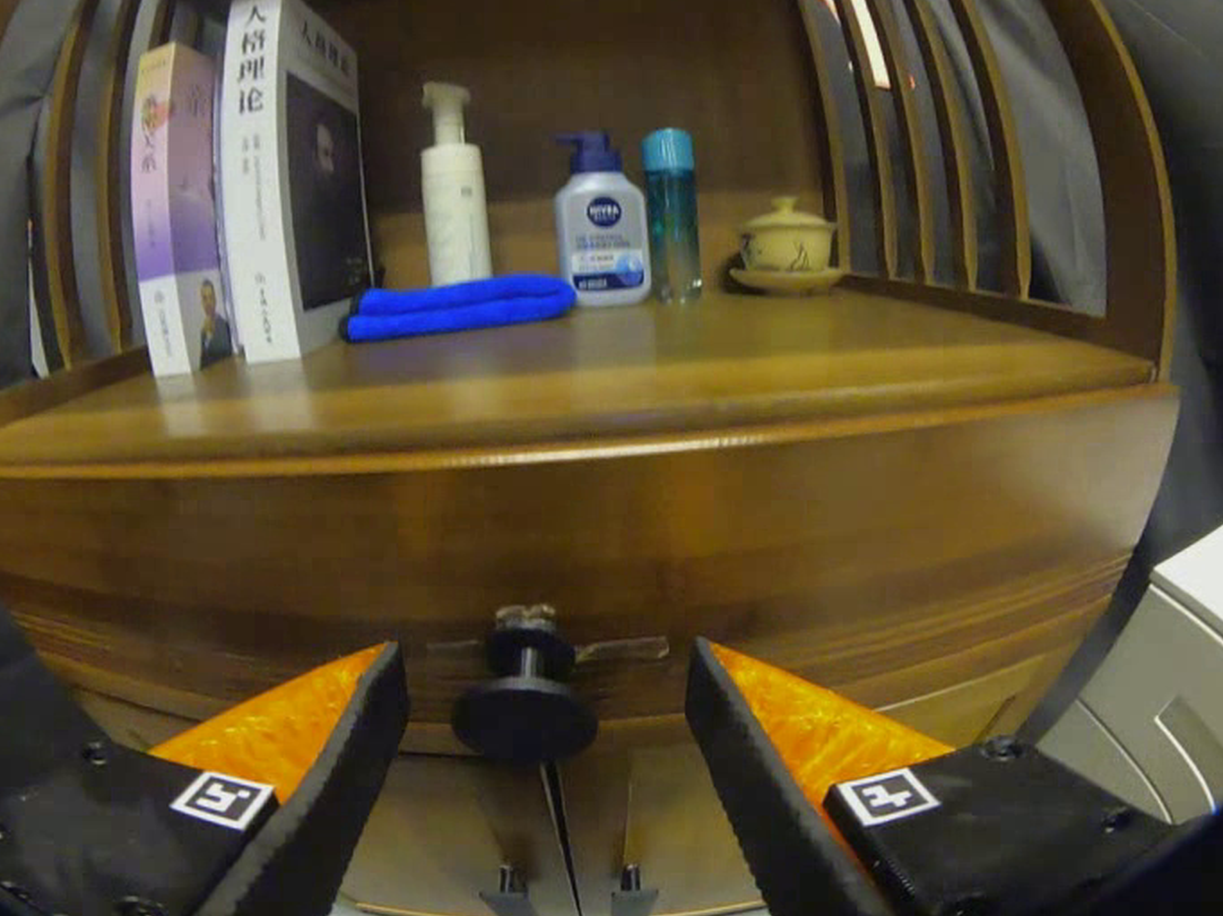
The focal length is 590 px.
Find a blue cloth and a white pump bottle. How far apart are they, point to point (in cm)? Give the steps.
Blue cloth: pixel (513, 298), depth ≈ 33.8 cm
White pump bottle: pixel (449, 160), depth ≈ 36.2 cm
Gap in the image plane ≈ 13.2 cm
Depth gap = 36.2 - 33.8 = 2.4 cm
Total distance = sqrt(gap in the image plane^2 + depth gap^2) = sqrt(13.2^2 + 2.4^2) = 13.4 cm
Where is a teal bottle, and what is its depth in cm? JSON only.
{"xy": [664, 146], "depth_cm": 36.2}
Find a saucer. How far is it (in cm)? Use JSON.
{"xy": [777, 280], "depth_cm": 40.0}
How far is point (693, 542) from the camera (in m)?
0.158
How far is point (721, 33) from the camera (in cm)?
41.8
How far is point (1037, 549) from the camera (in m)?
0.164
